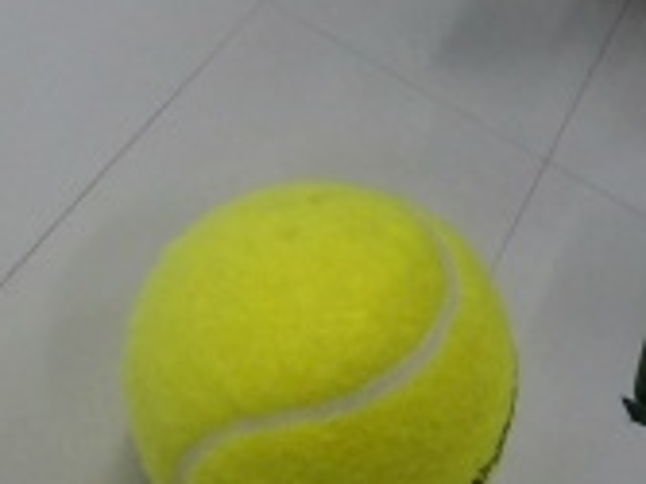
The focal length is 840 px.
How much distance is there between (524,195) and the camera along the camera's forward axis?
236 mm

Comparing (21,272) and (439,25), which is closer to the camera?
(21,272)

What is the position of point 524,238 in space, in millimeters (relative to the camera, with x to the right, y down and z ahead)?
(51, 0, 227)

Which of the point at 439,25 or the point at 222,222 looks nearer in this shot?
the point at 222,222

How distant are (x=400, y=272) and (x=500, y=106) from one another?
0.141m

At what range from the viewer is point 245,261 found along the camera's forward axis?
0.124m

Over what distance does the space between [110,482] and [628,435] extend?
119 millimetres

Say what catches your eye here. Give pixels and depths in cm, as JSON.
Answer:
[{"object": "tennis ball", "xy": [323, 377], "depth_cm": 11.7}]

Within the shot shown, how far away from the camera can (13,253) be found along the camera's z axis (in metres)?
0.180

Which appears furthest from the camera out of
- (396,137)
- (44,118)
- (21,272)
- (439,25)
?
(439,25)

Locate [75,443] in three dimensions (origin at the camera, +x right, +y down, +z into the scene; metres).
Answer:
(-0.049, 0.040, 0.160)

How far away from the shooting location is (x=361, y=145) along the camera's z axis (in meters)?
0.229

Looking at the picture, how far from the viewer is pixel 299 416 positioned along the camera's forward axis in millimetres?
117

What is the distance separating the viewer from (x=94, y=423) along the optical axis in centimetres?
16.4

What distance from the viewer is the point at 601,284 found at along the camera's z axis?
22.5 centimetres

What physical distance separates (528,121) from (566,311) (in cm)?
6.3

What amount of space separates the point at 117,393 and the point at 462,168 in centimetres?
11.5

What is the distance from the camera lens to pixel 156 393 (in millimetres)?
126
